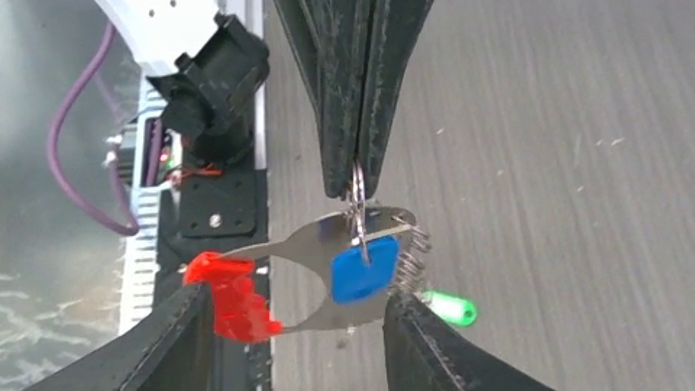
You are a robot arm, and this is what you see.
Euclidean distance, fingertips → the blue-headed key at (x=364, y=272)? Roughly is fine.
Approximately 0.05 m
